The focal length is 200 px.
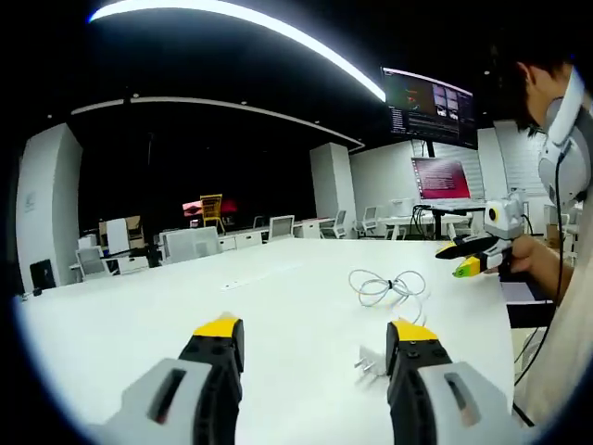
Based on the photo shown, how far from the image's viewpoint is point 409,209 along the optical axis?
90.16 inches

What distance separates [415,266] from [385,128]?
4.43 meters

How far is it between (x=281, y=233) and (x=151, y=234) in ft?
7.20

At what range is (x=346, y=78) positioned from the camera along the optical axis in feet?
7.44

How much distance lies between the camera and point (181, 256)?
1.26m

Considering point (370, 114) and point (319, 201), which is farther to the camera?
point (319, 201)

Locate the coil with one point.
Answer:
[384, 286]

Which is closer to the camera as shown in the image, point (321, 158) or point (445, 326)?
point (445, 326)

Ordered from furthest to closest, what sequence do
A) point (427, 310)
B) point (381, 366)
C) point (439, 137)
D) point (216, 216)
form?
point (216, 216) → point (439, 137) → point (427, 310) → point (381, 366)

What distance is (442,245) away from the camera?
627 millimetres

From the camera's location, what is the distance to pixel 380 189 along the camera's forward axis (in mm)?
4454

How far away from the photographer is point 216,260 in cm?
87.5

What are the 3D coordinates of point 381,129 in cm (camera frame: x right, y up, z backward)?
(164.9, 233.4, -398.1)

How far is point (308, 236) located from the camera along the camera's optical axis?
3.17 metres

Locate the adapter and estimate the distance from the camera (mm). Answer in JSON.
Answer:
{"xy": [368, 362], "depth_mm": 170}

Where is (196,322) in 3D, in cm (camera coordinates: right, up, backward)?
(-21.5, -17.5, -29.0)

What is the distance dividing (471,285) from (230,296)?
539 millimetres

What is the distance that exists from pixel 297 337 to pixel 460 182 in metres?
1.05

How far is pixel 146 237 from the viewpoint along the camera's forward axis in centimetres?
230.1
